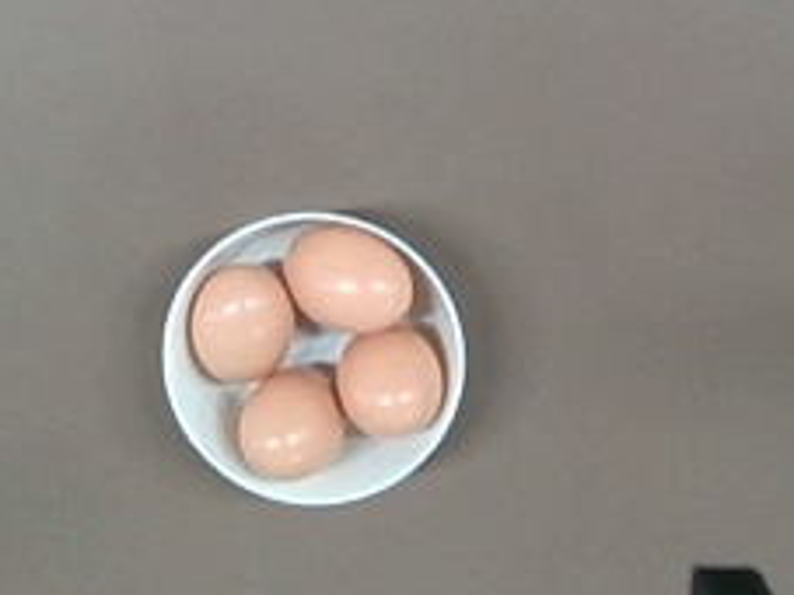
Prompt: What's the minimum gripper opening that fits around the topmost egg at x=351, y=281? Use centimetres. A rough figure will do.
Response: 5

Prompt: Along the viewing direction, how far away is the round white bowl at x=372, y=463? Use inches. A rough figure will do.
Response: 21

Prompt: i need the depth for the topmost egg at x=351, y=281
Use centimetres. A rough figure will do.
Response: 53

